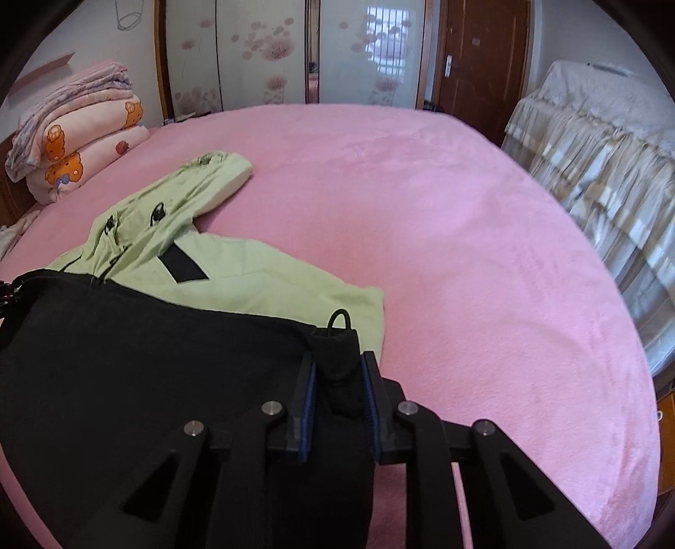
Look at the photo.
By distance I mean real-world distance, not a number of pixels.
**What is the direct line distance between the spot at (x=429, y=446) and the spot at (x=187, y=288)? No need to be exact.**
approx. 0.21 meters

**Quick sanity check: the spot at (x=187, y=288) more than 0.3 meters out from the camera?**
no

**How far would I have to move to get from the spot at (x=501, y=169) to the spot at (x=236, y=191) in a straight line? No need to be exact.**
approx. 0.53 meters

**Next, the distance between the spot at (x=375, y=72) and the spot at (x=396, y=507). No need to be exact.**
approx. 2.01 meters

**Give the depth of the spot at (x=236, y=191) relative to the camera. No need to be exact.**
approx. 0.33 meters

**Depth to the spot at (x=429, y=446), please. No need to be exact.**
approx. 0.06 meters

